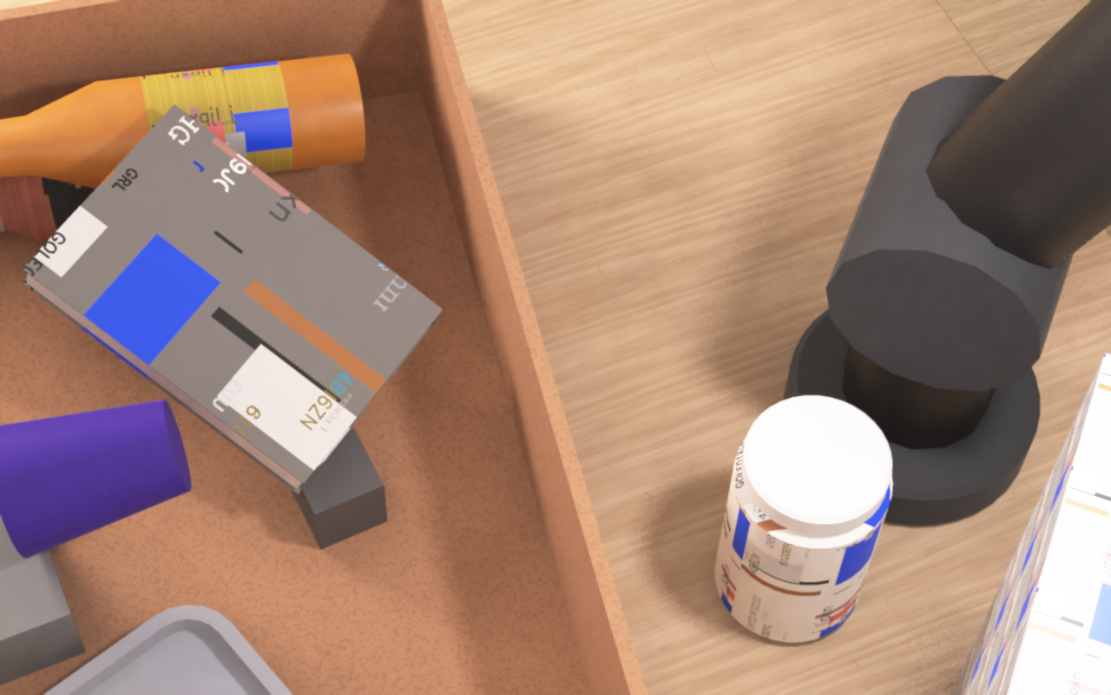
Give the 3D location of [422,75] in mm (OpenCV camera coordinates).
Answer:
(-79, -161, 1207)

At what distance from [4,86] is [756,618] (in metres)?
0.510

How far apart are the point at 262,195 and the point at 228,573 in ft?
0.645

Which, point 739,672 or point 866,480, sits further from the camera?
point 739,672

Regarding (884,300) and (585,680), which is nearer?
(884,300)

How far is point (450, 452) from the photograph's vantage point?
109.4 cm

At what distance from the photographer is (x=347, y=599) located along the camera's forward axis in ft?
3.429

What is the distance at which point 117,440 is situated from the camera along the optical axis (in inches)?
38.09

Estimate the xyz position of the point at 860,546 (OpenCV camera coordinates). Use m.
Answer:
(0.144, 0.094, 0.963)

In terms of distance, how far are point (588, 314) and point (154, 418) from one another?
27.8 cm

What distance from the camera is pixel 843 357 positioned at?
1095 millimetres

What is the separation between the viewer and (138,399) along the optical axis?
110.8 centimetres

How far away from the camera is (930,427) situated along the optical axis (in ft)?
3.435

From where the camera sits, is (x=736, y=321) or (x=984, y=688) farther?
(x=736, y=321)

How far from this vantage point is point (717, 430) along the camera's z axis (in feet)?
3.639

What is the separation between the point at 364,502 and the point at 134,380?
0.162 metres

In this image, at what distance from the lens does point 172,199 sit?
104.9 centimetres
